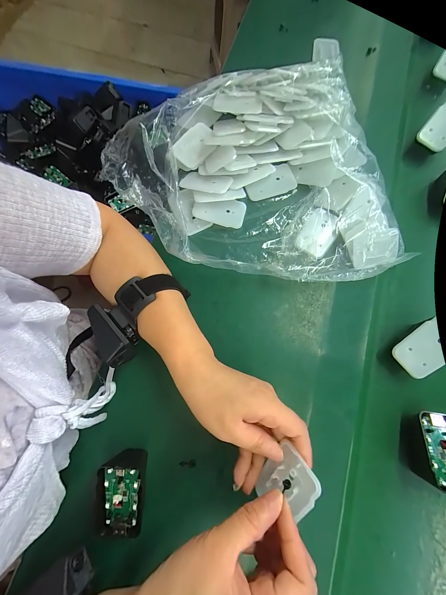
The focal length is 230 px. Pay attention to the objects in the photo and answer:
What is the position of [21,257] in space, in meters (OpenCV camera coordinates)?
(-0.162, -0.032, 0.188)

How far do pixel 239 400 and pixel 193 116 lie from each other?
0.355 m

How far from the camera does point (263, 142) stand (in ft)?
1.029

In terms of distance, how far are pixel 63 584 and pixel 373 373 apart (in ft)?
1.143

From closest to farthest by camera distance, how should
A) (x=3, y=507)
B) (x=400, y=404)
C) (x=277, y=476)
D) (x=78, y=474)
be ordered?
(x=3, y=507), (x=277, y=476), (x=78, y=474), (x=400, y=404)

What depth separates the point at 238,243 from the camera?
308mm

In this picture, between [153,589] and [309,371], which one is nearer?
[153,589]

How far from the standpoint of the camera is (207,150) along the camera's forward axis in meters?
0.311

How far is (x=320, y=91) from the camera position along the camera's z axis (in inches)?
12.12

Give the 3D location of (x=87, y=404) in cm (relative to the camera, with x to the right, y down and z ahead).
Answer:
(-12.5, 10.0, 21.7)

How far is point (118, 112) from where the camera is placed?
0.511 m

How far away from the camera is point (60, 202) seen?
209 millimetres

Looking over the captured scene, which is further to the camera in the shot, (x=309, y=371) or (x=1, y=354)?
(x=309, y=371)

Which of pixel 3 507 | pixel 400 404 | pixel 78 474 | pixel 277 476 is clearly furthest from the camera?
pixel 400 404

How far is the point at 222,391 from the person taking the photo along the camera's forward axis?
0.190 meters

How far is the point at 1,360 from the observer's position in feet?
0.519

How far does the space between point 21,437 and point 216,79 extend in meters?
0.451

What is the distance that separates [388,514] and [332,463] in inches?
2.62

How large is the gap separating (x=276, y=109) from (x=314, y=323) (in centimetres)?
28.8

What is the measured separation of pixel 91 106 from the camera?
0.521 meters

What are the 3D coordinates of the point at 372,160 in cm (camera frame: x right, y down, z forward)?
(19.4, -17.8, 30.3)

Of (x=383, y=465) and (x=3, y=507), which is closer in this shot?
(x=3, y=507)

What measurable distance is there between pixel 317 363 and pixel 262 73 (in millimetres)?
374
